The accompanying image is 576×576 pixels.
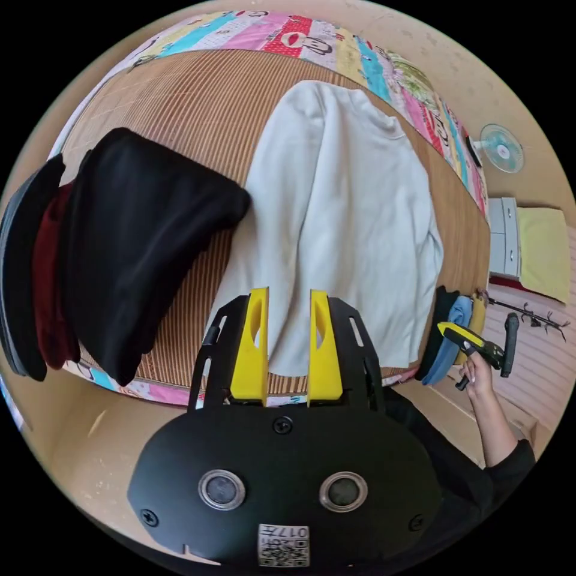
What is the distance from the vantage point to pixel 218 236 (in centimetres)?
26.8

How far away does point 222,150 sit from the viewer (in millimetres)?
238

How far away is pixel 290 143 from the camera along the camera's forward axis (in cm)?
23.7

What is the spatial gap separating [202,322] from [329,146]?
1.416 ft

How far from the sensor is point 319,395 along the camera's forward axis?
0.062m

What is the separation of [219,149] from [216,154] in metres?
0.013

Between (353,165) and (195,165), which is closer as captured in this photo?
(195,165)

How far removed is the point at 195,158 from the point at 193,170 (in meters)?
0.074

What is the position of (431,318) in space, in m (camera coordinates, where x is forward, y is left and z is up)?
(0.468, -0.487, -0.085)

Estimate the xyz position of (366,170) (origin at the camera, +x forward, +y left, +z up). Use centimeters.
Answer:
(29.4, -16.6, 27.4)

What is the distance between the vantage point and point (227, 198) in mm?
211

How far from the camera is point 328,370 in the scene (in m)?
0.071

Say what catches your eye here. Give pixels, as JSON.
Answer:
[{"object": "small white sticker", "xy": [284, 545]}, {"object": "patchwork sheet", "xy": [288, 33]}]

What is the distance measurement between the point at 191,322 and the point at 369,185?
18.62 inches

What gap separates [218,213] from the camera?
0.671 ft

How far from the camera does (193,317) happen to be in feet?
0.980

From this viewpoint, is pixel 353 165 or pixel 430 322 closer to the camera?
pixel 353 165
